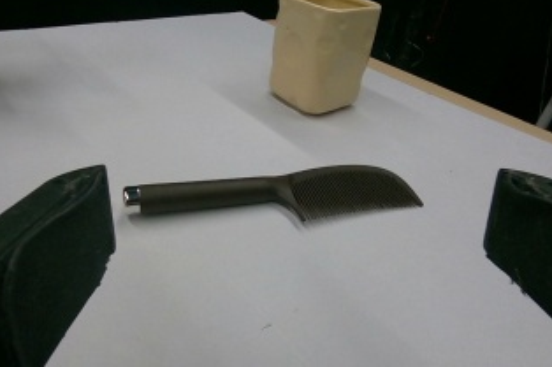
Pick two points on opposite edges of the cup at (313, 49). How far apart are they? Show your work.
True size: about 9.7 cm
Edge pixels: (274, 40), (366, 62)
Size in pixels = sqrt((366 - 274)^2 + (62 - 40)^2) = 95 px
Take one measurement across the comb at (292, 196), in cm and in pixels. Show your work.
True size: about 20.1 cm
Edge pixels: (141, 211), (406, 185)
Size in pixels = sqrt((406 - 141)^2 + (211 - 185)^2) = 266 px
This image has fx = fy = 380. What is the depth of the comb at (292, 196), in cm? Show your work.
Distance from the camera = focal length * true size / size in pixels = 380 * 20.1 / 266 = 28.7 cm
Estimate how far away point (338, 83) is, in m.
0.381
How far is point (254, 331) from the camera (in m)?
0.195
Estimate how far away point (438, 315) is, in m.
0.214
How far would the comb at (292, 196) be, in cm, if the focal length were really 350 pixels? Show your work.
Distance from the camera = focal length * true size / size in pixels = 350 * 20.1 / 266 = 26.4 cm
